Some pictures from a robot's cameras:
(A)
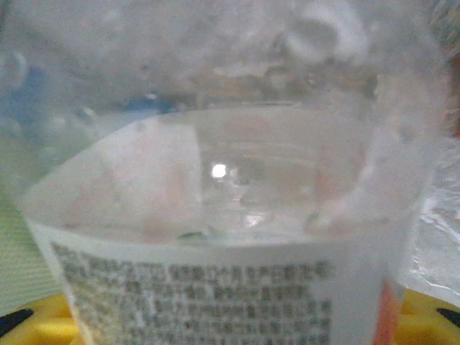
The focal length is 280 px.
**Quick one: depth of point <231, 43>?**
approx. 0.154 meters

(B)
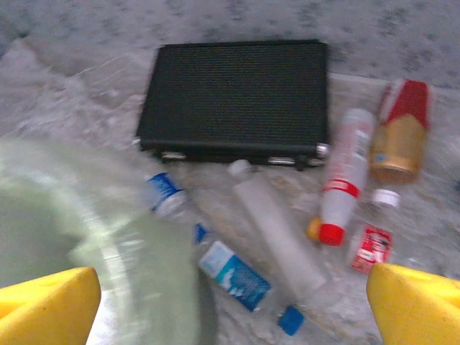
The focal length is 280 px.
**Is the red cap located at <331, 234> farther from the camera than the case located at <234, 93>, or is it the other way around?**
the case

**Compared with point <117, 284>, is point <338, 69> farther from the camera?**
yep

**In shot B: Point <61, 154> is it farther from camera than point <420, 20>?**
nope

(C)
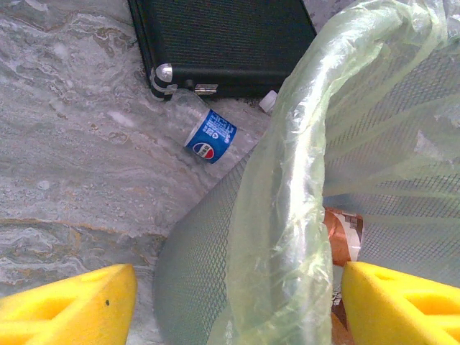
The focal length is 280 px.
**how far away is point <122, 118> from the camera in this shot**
approx. 0.348 meters

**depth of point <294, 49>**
approx. 0.441 meters

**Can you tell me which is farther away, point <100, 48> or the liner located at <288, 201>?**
point <100, 48>

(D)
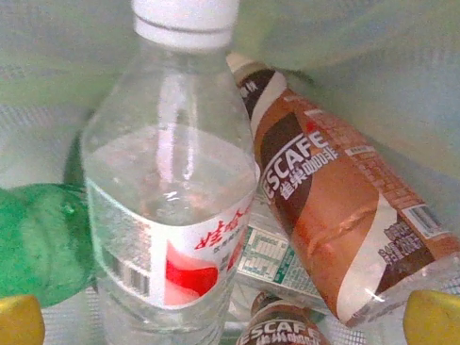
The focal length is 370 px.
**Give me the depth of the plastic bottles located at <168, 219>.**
approx. 0.127 meters

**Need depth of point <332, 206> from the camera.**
approx. 0.149 meters

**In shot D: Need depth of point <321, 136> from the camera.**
approx. 0.166 meters

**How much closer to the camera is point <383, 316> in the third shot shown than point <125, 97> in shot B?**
0.488 meters

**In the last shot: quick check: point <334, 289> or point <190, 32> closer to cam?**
point <190, 32>

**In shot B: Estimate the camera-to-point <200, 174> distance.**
approx. 0.468 meters

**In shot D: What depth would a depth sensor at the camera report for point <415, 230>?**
approx. 0.139 meters

